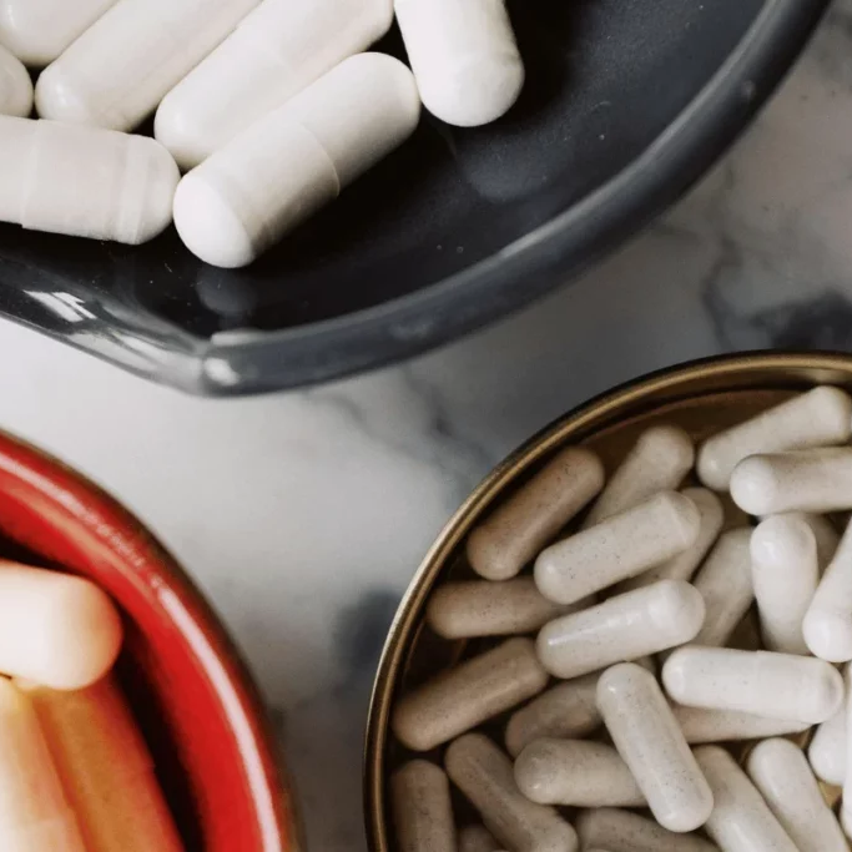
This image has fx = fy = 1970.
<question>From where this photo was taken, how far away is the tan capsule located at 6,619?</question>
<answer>Roughly 15.1cm from the viewpoint.</answer>
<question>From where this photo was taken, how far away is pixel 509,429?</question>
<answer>Roughly 17.9cm from the viewpoint.</answer>
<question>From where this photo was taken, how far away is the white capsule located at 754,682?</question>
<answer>Roughly 16.6cm from the viewpoint.</answer>
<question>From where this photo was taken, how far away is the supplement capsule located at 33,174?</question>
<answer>Roughly 15.4cm from the viewpoint.</answer>
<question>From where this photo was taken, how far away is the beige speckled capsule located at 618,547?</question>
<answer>Roughly 16.8cm from the viewpoint.</answer>
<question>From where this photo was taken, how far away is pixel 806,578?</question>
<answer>Roughly 16.8cm from the viewpoint.</answer>
